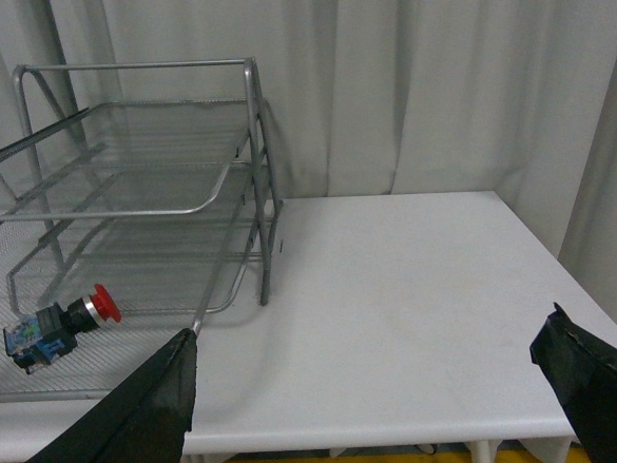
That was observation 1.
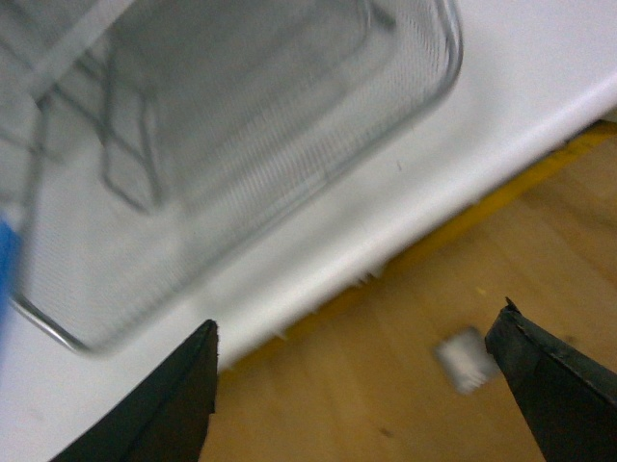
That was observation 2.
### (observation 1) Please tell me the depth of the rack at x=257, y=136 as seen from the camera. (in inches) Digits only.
20.2

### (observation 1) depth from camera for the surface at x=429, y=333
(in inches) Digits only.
18.3

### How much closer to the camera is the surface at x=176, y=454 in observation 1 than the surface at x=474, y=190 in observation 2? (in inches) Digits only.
5.5

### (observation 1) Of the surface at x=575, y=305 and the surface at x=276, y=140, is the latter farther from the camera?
yes

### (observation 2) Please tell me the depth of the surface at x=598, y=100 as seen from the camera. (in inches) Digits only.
8.1

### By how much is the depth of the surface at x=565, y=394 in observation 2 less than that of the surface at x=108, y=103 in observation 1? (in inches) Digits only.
22.8

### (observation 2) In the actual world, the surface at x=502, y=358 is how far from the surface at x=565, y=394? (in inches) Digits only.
0.8

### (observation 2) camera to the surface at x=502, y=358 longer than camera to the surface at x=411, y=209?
no

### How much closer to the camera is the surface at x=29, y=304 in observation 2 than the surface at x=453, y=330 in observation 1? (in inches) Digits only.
10.7

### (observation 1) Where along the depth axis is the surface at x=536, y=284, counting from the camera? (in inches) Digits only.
21.0

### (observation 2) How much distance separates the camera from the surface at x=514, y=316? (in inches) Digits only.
3.6

